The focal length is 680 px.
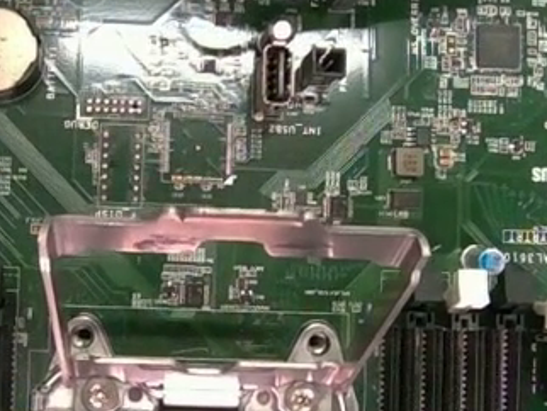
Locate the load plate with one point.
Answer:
(230, 235)

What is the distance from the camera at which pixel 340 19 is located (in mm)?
173

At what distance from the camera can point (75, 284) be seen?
0.154 metres

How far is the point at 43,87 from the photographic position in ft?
0.515

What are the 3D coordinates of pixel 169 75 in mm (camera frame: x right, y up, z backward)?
(-25, 32, -163)

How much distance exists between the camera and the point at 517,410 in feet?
0.544

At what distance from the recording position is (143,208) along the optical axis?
6.27 inches

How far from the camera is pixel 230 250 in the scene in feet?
0.534

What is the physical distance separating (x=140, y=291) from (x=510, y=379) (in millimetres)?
90

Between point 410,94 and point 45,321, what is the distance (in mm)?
105

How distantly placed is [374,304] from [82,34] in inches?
3.80

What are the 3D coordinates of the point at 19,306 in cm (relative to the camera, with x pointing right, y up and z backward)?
(-5.9, -2.4, -15.1)

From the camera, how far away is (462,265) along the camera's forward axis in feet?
0.566

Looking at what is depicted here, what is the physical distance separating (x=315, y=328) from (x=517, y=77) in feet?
0.266

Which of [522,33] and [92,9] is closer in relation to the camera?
[92,9]

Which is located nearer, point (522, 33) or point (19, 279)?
point (19, 279)

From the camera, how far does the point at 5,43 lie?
15.1cm
